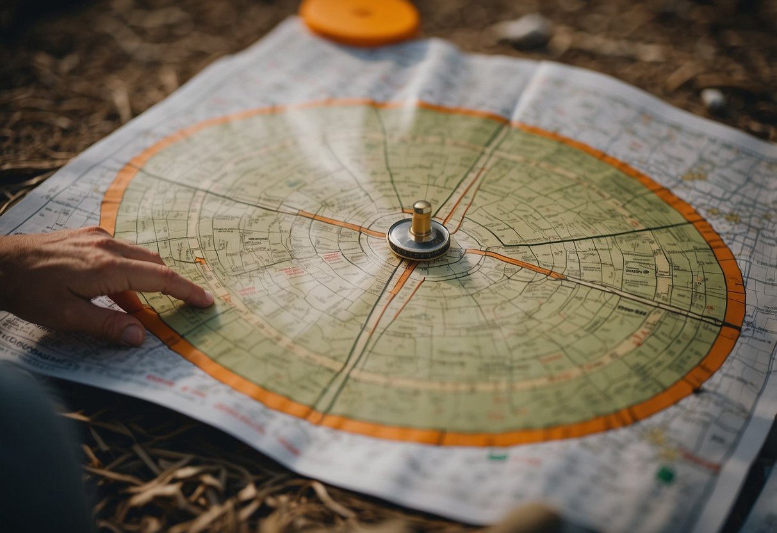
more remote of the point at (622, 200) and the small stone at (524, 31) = the small stone at (524, 31)
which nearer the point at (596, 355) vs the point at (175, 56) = the point at (596, 355)
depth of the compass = 761 mm
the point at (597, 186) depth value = 858 mm
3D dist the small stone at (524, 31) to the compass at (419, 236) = 486 mm
